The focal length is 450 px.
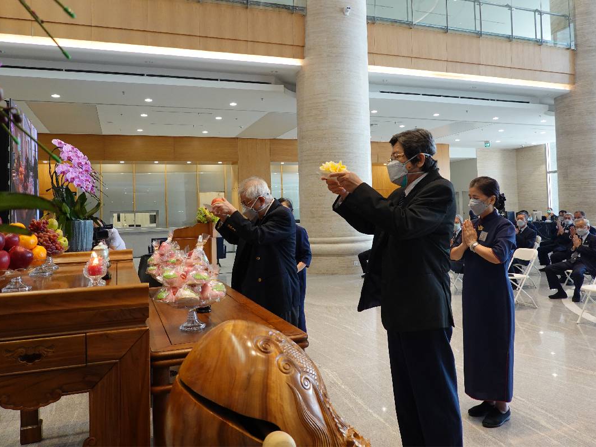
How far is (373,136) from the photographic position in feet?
60.9

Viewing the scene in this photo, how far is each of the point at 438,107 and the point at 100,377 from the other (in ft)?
44.8

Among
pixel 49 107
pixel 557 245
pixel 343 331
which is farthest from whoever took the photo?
pixel 49 107

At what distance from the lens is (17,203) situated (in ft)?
1.89

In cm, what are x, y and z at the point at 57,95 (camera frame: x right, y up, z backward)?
(-569, 302, -1056)

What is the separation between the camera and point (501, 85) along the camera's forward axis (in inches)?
476

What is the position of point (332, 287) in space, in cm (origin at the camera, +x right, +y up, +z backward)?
(60, -111, -787)

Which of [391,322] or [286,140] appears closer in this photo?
[391,322]

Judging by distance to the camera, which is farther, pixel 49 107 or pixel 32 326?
pixel 49 107

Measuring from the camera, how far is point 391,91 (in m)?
12.0

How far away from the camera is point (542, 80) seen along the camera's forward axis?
40.2ft

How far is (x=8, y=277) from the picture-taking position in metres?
1.84

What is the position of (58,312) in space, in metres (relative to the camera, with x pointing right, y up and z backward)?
(-0.73, -0.27, -1.36)

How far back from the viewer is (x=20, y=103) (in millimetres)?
11185

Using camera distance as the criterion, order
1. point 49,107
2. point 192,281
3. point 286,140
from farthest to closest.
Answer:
point 286,140 > point 49,107 > point 192,281

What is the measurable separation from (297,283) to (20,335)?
223 centimetres

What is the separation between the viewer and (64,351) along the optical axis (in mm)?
1366

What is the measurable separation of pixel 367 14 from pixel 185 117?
6.04m

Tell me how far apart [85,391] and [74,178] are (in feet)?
6.55

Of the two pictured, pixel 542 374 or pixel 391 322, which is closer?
pixel 391 322

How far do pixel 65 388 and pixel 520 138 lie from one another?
74.0ft

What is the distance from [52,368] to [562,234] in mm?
9766

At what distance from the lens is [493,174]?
24022 mm
